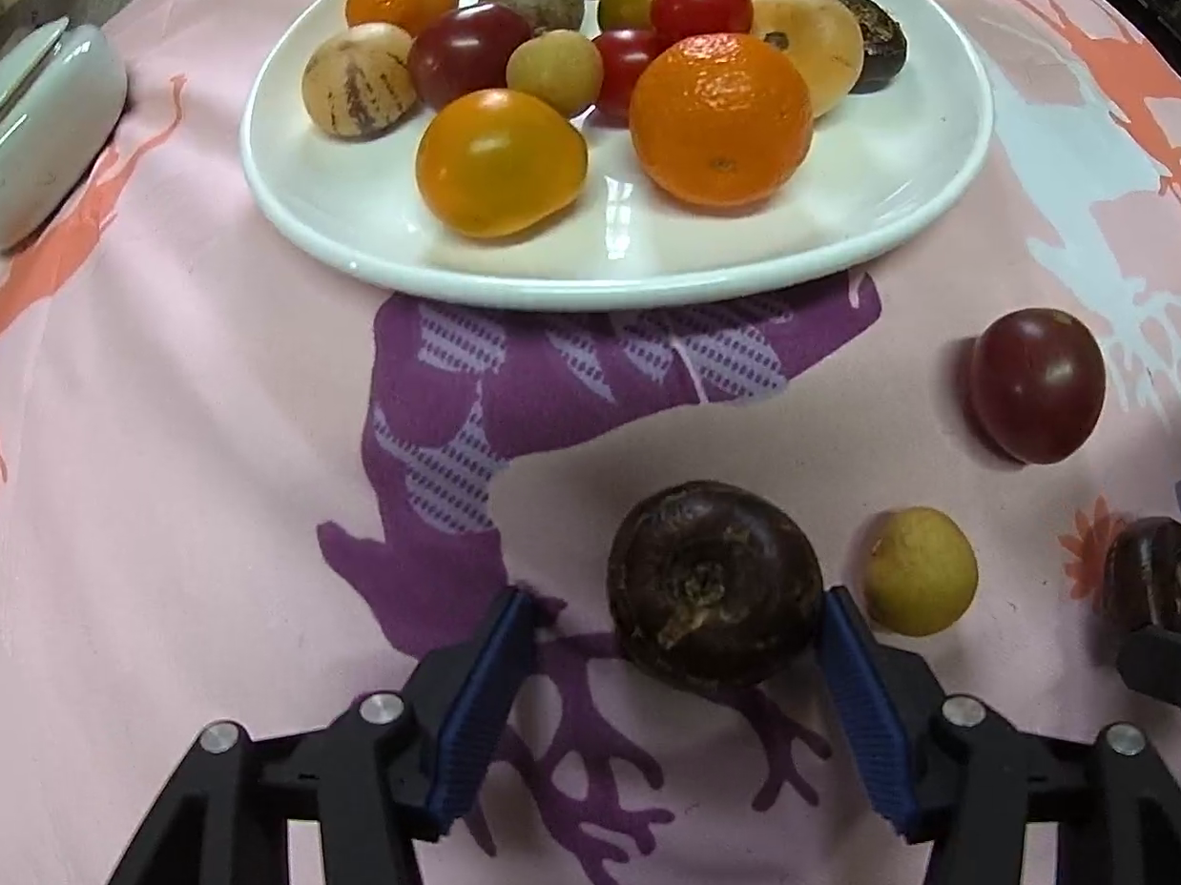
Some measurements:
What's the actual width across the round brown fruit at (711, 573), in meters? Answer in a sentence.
I'd put it at 0.041 meters.
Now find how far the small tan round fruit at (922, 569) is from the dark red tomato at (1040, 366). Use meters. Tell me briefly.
Straight line: 0.056 meters.
